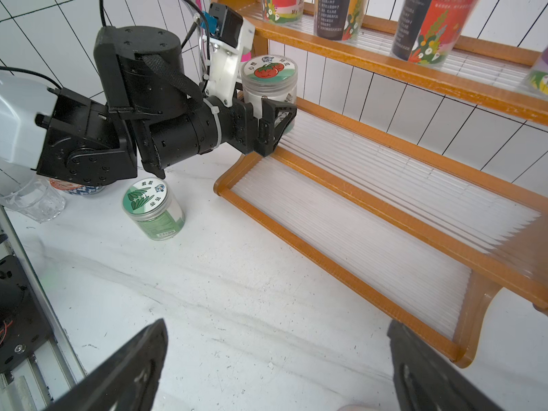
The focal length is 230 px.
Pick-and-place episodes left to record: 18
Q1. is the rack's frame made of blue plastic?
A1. No, it looks like orange-brown wood

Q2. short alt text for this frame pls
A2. Robot arm holding a jar by a wooden rack

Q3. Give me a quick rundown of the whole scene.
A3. A black and white robot arm is gripping a small jar near the end of a two-level wooden rack. The upper shelf holds several colorful containers, while the lower one looks empty. Another jar sits on the white tabletop, with a white tiled wall behind.

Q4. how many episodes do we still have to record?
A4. 18 episodes

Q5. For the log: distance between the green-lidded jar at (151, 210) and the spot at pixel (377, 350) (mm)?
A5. 416 mm

